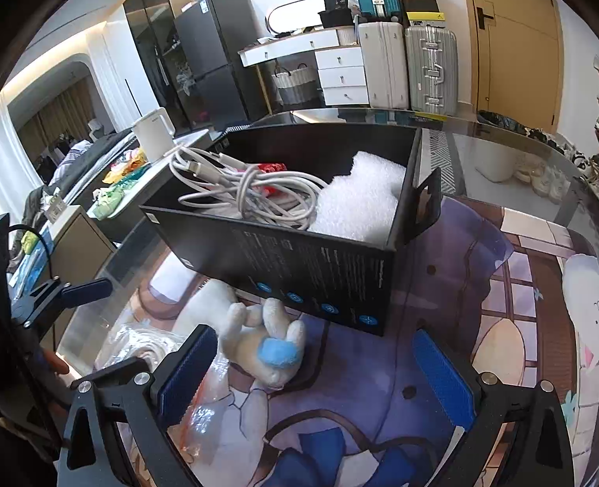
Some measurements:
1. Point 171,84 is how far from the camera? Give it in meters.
Around 1.964 m.
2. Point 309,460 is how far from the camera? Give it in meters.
Around 0.083 m.
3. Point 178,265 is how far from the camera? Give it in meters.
Around 0.207 m.
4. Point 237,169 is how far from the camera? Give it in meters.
Around 0.155 m.
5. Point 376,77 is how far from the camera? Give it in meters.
Around 1.314 m.
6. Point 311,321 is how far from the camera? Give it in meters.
Around 0.140 m.
